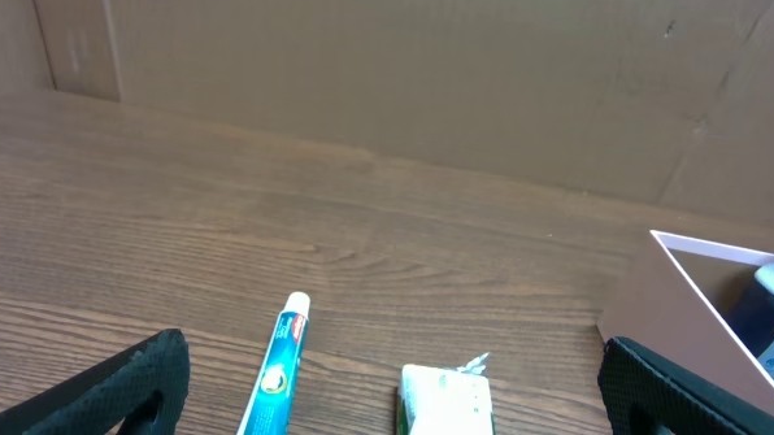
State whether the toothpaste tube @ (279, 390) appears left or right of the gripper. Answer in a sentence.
Relative to the gripper, the toothpaste tube @ (279, 390) is on the left.
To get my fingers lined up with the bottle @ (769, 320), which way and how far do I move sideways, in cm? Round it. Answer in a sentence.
The left-right offset of the bottle @ (769, 320) with respect to the end effector is 27 cm to the right.
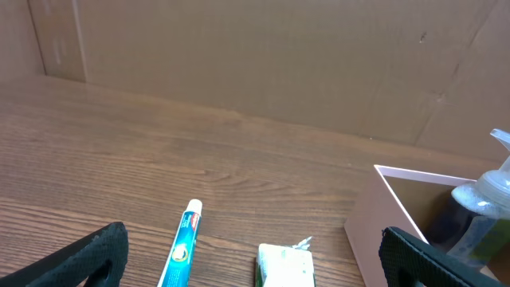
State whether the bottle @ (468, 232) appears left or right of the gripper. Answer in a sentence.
Relative to the gripper, the bottle @ (468, 232) is on the right.
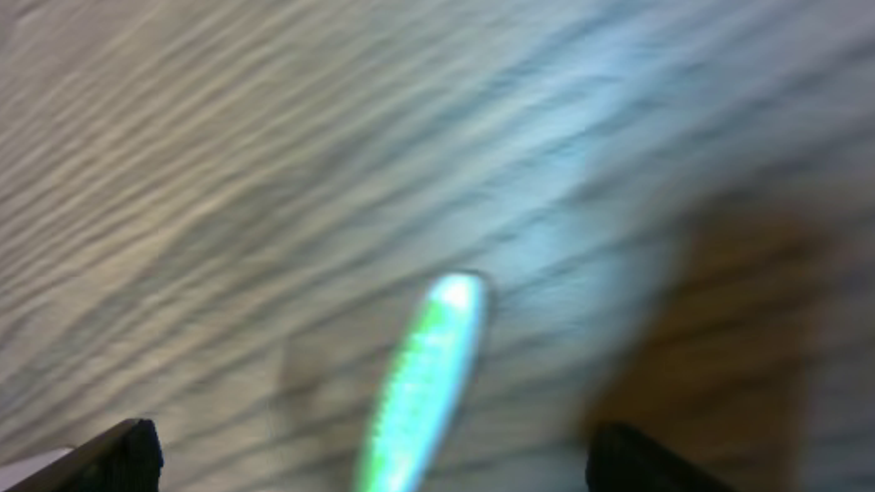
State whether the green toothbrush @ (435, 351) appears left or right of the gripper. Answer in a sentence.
Relative to the gripper, the green toothbrush is on the right.
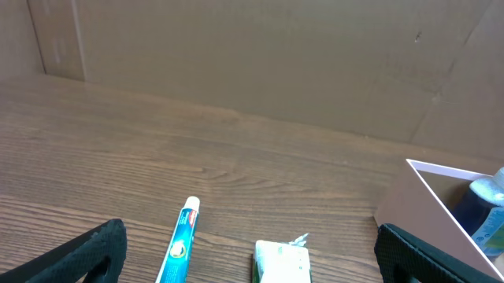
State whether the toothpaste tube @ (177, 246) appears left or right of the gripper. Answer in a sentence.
Relative to the gripper, the toothpaste tube @ (177, 246) is on the left.
